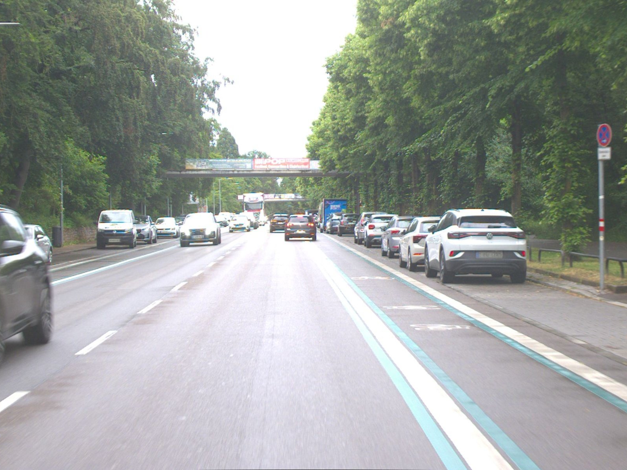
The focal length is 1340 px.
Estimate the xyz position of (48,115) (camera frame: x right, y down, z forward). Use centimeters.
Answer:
(-1102, -493, 5580)

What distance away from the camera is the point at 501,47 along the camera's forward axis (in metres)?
34.0

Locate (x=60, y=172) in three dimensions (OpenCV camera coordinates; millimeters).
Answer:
(-12491, -3053, 66214)

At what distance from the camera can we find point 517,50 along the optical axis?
1352 inches

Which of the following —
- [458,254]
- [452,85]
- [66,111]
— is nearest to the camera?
[458,254]

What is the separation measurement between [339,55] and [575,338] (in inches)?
2044

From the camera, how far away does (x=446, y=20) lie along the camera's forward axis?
3369 centimetres

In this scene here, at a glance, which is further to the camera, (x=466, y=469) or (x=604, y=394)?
(x=604, y=394)

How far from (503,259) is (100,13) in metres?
33.0

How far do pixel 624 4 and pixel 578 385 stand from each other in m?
15.8

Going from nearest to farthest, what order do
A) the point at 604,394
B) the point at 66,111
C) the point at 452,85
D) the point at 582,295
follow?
the point at 604,394 → the point at 582,295 → the point at 452,85 → the point at 66,111

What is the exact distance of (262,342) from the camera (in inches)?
624

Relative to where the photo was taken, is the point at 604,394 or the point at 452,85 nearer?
the point at 604,394

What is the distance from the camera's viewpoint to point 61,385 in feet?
38.6

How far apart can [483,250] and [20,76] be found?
30.3 m

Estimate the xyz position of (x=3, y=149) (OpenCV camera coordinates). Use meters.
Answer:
(-12.36, -3.40, 53.44)

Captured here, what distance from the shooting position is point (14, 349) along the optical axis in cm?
1354

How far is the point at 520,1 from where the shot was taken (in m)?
31.5

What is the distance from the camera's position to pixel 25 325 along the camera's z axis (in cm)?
1410

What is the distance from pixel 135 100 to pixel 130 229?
7850 millimetres

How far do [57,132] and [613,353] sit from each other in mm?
42529

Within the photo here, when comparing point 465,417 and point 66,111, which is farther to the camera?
point 66,111

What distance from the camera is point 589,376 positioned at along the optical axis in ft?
41.3
